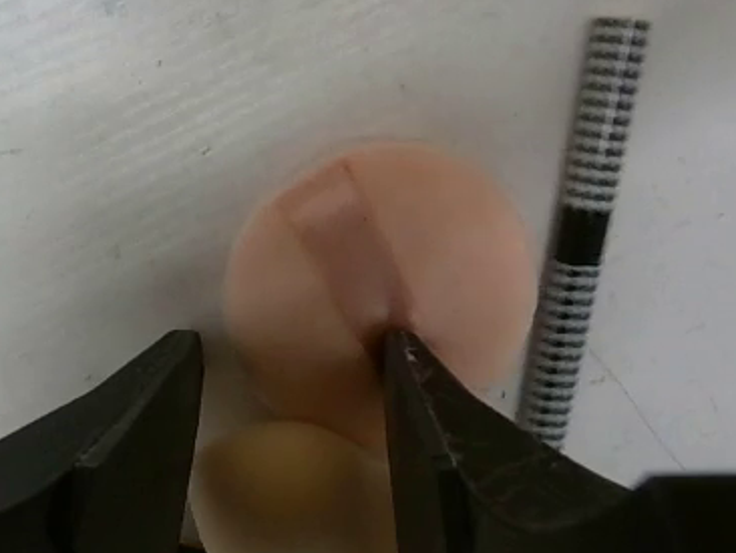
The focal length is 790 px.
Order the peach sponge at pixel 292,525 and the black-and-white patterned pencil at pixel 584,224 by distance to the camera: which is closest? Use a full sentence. The nearer to the camera, of the peach sponge at pixel 292,525 and the black-and-white patterned pencil at pixel 584,224, is the peach sponge.
